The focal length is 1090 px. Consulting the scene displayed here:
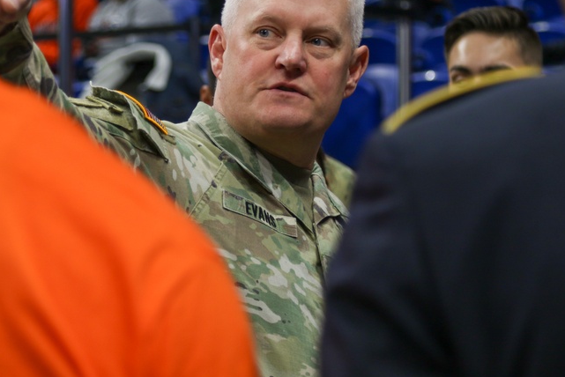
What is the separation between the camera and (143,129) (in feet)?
5.99

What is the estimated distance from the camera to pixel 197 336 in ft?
2.53

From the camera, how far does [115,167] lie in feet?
2.65

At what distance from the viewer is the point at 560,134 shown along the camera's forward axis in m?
0.89

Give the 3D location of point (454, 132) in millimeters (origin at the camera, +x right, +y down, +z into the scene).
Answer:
(142, -46, 908)

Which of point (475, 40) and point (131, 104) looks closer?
point (131, 104)

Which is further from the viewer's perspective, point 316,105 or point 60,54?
point 60,54

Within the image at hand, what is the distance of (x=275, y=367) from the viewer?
1808 mm

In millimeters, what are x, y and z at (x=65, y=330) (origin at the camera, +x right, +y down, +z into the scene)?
(-149, 98, 741)

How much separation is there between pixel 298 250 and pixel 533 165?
1156 mm

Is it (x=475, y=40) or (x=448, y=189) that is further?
(x=475, y=40)

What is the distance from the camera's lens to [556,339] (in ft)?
2.83

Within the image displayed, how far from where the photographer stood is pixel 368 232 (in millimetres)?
901

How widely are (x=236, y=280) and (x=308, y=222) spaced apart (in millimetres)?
283

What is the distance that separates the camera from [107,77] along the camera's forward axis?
16.7 ft

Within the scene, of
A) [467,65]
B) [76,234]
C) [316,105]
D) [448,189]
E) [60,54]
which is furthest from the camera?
[60,54]

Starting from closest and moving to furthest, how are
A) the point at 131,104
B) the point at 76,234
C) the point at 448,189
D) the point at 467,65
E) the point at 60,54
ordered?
the point at 76,234 → the point at 448,189 → the point at 131,104 → the point at 467,65 → the point at 60,54

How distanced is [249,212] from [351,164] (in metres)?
3.01

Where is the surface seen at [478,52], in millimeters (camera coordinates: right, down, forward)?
(596, -415, 3338)

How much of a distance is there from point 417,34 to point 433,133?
19.4 feet

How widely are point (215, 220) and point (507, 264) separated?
1.08 m

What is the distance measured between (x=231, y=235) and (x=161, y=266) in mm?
1149

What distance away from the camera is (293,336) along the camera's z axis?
1.86 m
